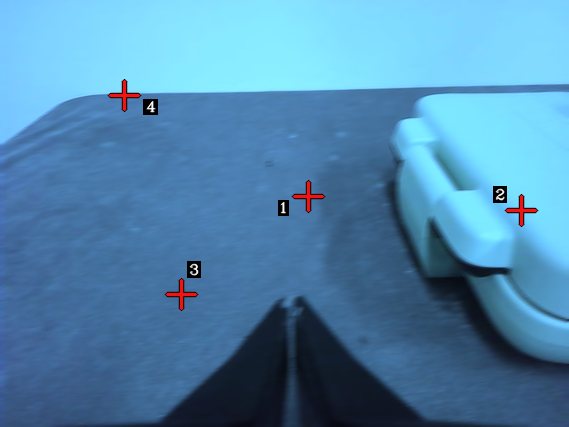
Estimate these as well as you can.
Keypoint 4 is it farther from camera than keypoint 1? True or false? true
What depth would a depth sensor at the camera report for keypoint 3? around 28.7 cm
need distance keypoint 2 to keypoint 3 around 22.0 cm
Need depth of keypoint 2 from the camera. around 21.4 cm
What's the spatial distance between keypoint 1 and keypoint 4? around 44.9 cm
